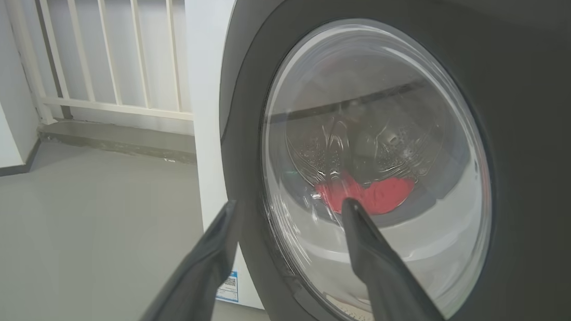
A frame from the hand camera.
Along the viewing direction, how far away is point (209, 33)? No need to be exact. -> approximately 17in
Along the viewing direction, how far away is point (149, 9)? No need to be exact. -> approximately 42in
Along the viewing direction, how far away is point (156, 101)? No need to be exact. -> approximately 47in
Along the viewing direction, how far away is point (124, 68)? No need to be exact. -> approximately 46in
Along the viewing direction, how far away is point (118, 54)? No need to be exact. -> approximately 45in
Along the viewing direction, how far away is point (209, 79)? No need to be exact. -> approximately 18in
